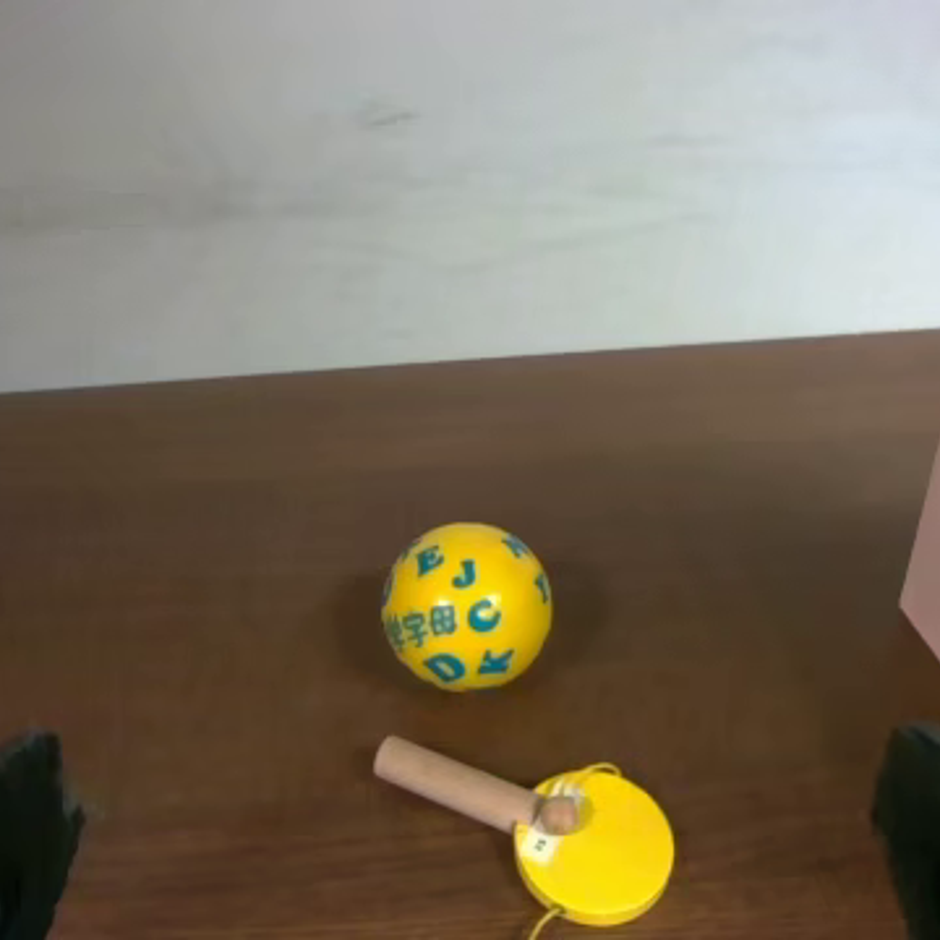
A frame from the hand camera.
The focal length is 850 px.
1. Q: how far are the fingertips from the yellow lettered ball in inches? A rough figure will do. Format: JSON
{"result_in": 8}
2. Tell me the end-effector-frame translation to the wooden handle. (in inches) A rough figure will do. Format: JSON Use signs: + is right and up and forward.
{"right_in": 0, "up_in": -6, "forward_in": 5}
3. Required end-effector translation to the disc in inches? A rough figure will do. Format: JSON Use signs: + is right and up and forward.
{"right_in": 1, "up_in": -6, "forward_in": 4}
